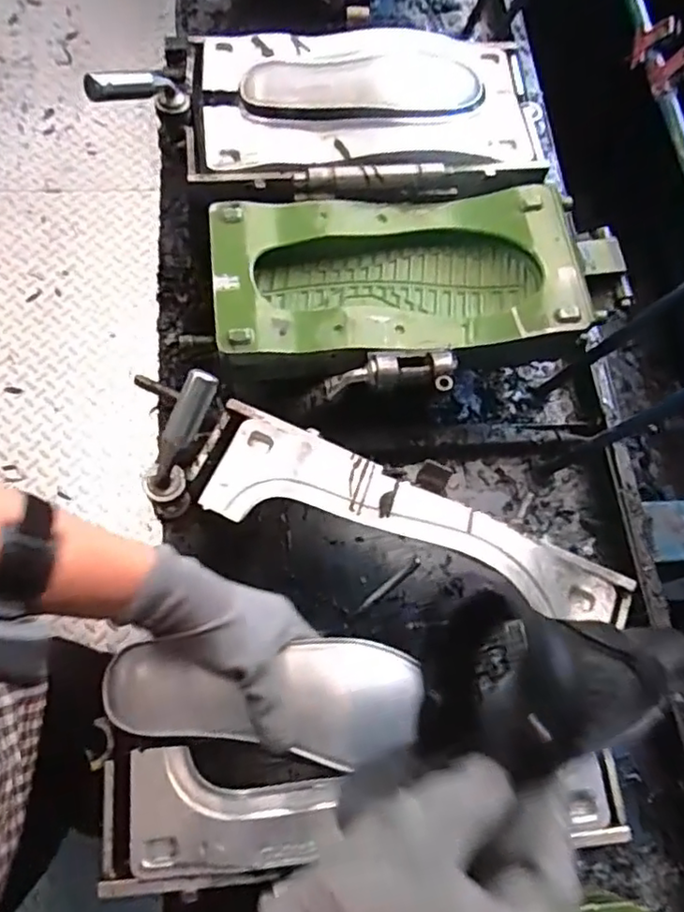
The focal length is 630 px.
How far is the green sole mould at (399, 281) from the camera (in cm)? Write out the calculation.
Endpoints: (213, 286), (580, 264)
Physical size ≈ 35.7 cm
Size in pixels = √((580 - 213)² + (286 - 264)²) = 368 px
Distance = focal length × physical size / size in pixels = 630 × 35.7 / 368 = 61.1 cm
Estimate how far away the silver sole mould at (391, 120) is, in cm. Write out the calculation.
Endpoints: (190, 111), (540, 111)
Physical size ≈ 37.0 cm
Size in pixels = 540 - 190 = 350 px
Distance = focal length × physical size / size in pixels = 630 × 37.0 / 350 = 66.6 cm
